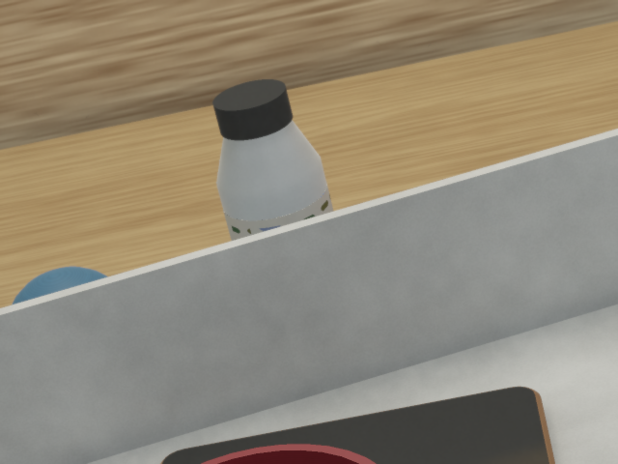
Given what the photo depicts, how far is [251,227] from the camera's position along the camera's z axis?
71.7cm

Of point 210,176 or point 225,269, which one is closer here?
point 225,269

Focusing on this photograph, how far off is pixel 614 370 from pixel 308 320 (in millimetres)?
119

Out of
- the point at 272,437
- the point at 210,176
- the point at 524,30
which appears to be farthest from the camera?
the point at 524,30

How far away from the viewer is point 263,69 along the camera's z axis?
3.431 ft

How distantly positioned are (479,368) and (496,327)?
22mm

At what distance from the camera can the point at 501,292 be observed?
0.709 metres

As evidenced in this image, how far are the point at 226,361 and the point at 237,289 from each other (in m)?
0.031

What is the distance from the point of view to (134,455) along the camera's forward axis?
700 mm

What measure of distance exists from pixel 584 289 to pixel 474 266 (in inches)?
1.90

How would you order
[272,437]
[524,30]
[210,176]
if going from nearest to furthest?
1. [272,437]
2. [210,176]
3. [524,30]

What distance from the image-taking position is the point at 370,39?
3.404 feet

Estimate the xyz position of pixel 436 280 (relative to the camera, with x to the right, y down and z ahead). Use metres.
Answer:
(0.050, 0.019, 0.701)

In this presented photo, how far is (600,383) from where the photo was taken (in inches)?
26.45

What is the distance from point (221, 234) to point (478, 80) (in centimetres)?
19.0

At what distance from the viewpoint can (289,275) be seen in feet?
2.256

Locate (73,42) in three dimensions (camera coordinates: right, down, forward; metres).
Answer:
(-0.136, -0.110, 1.039)

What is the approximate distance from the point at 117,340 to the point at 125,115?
392mm

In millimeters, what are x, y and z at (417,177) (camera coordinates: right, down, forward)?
(53, -27, 881)

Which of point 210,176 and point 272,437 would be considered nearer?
point 272,437

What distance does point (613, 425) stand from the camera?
2.115 feet

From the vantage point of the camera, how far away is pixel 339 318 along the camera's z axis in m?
0.699

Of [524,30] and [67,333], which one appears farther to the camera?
[524,30]
